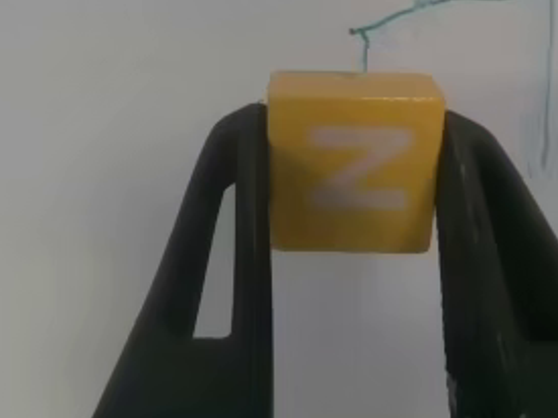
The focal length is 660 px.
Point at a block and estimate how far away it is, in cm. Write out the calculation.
Pixel: (354, 122)
Opposite edges: (353, 250), (357, 73)
Size in the image = √((357 - 353)² + (250 - 73)²) = 177 px
Actual size ≈ 3.3 cm
Distance from the camera = focal length × actual size / size in the image = 660 × 3.3 / 177 = 12.3 cm
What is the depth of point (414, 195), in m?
0.12
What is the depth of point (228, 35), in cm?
16.6
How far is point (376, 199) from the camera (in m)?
0.12
